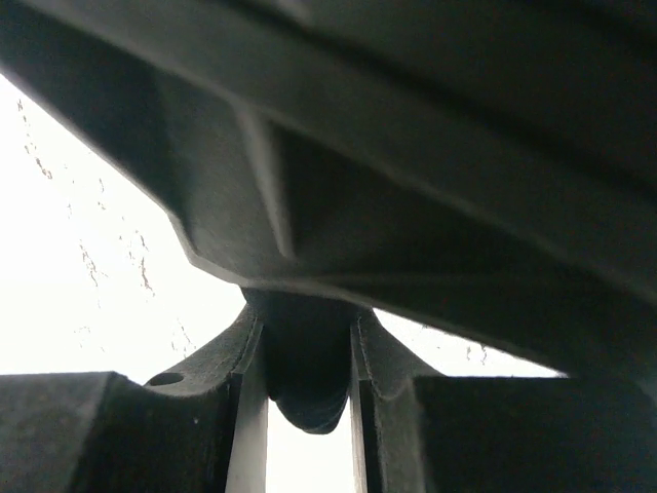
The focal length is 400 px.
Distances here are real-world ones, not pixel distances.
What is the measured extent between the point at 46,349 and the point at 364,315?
141mm

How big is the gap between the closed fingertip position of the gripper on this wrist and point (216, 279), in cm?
4.3

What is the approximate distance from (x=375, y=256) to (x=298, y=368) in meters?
0.033

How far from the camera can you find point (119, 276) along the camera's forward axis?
0.161m

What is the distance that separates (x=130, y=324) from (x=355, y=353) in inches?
4.58

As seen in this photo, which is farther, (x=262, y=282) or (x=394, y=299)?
(x=262, y=282)

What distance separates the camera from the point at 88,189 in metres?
0.154

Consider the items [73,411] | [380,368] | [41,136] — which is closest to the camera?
[73,411]

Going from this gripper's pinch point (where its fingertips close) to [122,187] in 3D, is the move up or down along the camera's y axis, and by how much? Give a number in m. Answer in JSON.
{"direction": "up", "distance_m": 0.043}

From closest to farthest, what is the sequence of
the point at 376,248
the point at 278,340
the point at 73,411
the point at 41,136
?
the point at 73,411, the point at 376,248, the point at 278,340, the point at 41,136

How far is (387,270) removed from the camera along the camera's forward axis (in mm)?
63

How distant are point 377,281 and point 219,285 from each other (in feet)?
0.367

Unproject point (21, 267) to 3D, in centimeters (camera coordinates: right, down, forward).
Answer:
(-12.4, 0.8, 15.9)

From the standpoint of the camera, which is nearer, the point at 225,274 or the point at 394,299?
the point at 394,299

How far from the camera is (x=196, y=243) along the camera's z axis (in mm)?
80

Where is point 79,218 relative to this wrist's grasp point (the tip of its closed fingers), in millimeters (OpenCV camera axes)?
(-92, -31, 7)

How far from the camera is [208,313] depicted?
164mm

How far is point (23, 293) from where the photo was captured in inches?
6.35

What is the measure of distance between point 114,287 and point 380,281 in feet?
0.449

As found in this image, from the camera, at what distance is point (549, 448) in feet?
0.101

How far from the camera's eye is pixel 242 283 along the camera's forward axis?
87mm

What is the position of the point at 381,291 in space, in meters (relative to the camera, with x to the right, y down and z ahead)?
(0.008, 0.007, 0.063)

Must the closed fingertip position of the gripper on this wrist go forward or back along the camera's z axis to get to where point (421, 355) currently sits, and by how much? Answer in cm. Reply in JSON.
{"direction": "forward", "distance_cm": 2.1}

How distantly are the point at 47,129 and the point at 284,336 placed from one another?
125mm

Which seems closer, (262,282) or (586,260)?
(586,260)

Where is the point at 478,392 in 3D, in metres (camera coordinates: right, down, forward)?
(0.012, 0.012, 0.033)

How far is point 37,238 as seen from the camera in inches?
6.19
